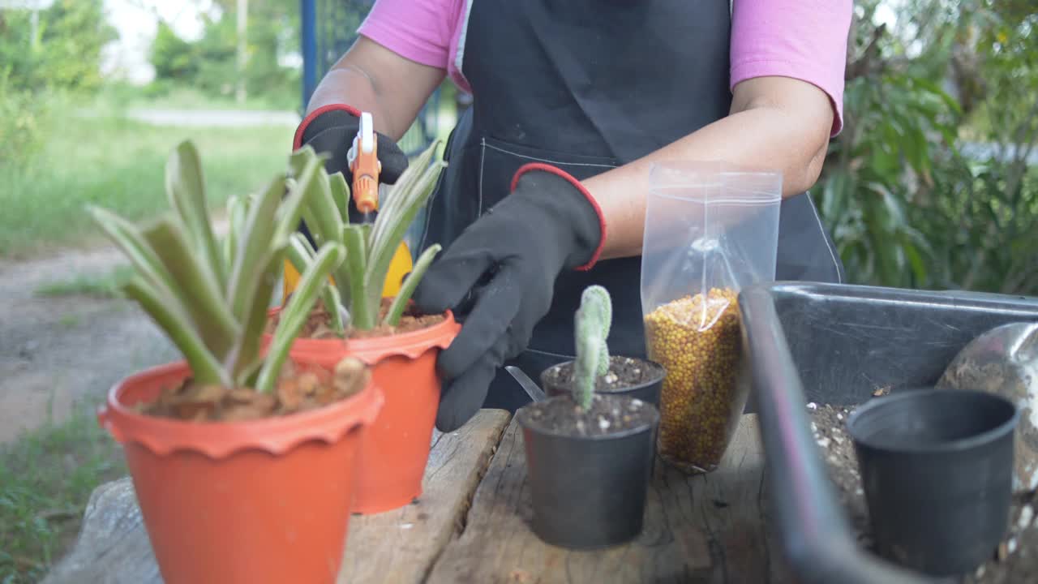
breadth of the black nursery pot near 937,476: 9.8 cm.
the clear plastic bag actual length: 22.2 cm.
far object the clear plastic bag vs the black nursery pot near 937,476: The clear plastic bag.
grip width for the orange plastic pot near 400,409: 11.8 cm.
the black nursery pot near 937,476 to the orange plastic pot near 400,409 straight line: 33.5 cm.
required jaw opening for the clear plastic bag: 9.5 cm.
